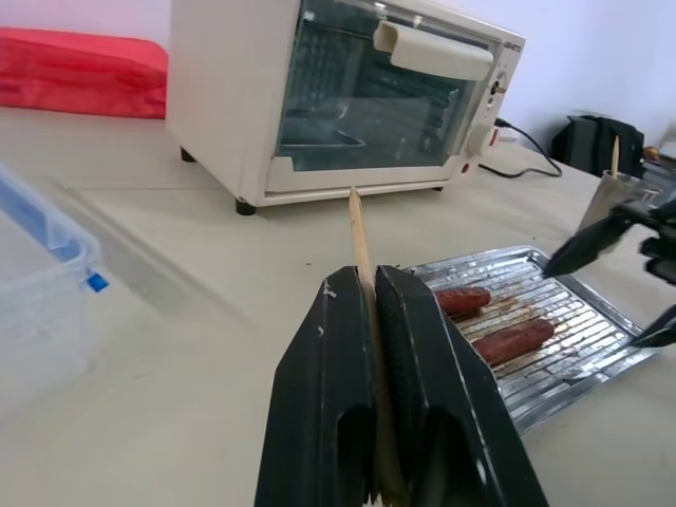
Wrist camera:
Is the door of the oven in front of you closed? Yes, the oven's glass door is shut.
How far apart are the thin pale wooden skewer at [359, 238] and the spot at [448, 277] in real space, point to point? About 23.2cm.
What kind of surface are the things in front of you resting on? A pale, off-white countertop.
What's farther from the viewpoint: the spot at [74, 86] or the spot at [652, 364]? The spot at [74, 86].
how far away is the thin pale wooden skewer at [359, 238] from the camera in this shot About 12.0cm.
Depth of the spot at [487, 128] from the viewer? About 48.3cm.
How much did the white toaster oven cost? Can't tell from the photo.
